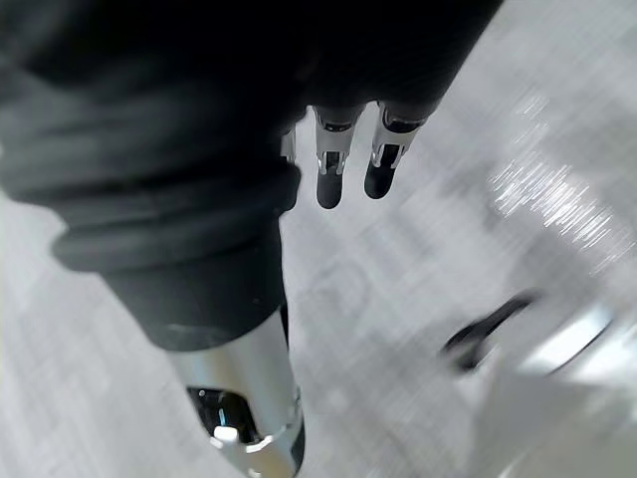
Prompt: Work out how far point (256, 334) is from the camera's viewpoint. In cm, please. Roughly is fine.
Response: approximately 6 cm

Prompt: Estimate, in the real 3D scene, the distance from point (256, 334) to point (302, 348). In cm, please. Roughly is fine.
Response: approximately 54 cm

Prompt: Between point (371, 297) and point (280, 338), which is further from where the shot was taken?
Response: point (371, 297)

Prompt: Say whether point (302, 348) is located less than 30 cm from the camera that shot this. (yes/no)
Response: no

